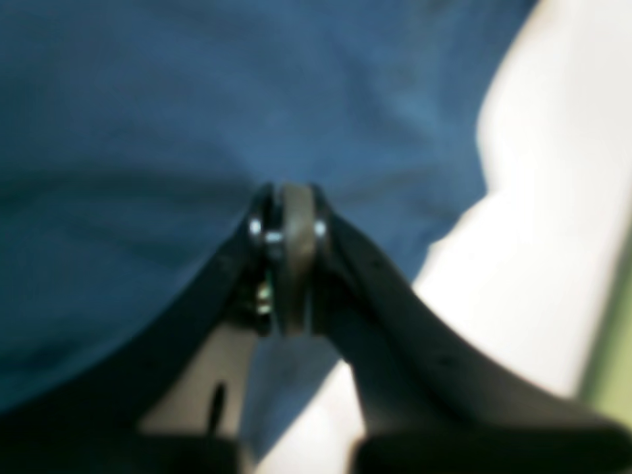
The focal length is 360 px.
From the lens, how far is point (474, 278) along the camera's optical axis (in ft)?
0.63

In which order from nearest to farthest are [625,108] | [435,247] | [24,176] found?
[24,176] → [435,247] → [625,108]

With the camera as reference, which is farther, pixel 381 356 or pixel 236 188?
pixel 236 188

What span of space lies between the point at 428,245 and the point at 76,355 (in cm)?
15.4

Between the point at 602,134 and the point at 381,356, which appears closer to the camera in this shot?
the point at 381,356

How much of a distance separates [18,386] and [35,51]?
105 mm

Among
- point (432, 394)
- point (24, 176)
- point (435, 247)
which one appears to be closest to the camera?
point (432, 394)

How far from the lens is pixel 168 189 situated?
130mm

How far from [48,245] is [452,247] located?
172 mm

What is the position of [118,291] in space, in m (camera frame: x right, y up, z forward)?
(-0.070, -0.019, 0.125)

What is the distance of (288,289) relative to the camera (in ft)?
0.31

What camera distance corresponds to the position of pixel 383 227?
0.548 feet

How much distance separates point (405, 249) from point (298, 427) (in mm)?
91

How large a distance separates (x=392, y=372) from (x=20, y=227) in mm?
119

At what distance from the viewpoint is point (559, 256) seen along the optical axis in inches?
8.92

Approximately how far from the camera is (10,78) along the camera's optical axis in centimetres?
10.3

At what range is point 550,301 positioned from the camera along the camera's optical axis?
0.737ft

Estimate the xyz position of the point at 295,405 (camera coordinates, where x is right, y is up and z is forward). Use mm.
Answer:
(-8, -67, 143)

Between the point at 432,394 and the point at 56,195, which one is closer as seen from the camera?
the point at 432,394

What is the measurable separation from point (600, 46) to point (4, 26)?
0.31m

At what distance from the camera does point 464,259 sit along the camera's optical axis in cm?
18.9

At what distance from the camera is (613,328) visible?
0.26m

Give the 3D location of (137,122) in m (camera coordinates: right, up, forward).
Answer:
(-0.063, 0.040, 0.124)
